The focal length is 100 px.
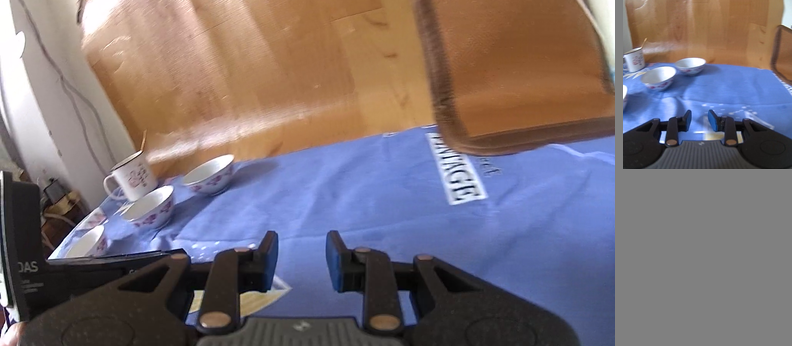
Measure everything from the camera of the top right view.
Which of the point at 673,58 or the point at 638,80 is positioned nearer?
the point at 638,80

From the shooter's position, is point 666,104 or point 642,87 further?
point 642,87

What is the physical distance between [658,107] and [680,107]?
1.87 inches

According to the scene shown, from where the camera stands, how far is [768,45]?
39.1cm

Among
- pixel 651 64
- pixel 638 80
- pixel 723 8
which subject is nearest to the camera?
pixel 638 80

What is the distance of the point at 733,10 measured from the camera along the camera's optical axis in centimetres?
32.2

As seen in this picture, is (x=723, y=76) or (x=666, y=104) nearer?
(x=666, y=104)

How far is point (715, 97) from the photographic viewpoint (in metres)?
0.22

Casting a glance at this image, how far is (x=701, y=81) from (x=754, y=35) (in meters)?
0.33

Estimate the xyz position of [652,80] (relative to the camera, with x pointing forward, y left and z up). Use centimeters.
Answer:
(24.0, 14.7, 1.2)

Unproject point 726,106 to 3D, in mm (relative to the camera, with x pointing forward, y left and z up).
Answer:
(200, -39, -44)

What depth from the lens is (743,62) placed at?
1.373 ft

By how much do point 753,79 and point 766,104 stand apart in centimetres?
11.3

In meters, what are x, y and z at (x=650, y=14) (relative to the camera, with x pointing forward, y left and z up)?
(0.320, 0.248, 0.325)

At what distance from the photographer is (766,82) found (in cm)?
29.0

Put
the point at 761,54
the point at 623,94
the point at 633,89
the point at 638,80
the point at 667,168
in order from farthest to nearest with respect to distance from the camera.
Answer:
the point at 761,54 → the point at 638,80 → the point at 633,89 → the point at 623,94 → the point at 667,168

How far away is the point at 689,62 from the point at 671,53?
153 mm

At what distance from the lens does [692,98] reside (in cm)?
21.3

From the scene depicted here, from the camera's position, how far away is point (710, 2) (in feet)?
1.01

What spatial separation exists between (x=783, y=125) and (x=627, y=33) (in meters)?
0.72

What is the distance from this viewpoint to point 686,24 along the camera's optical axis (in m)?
0.37

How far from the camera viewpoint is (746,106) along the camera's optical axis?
19.9 cm

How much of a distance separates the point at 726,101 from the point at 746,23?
351mm
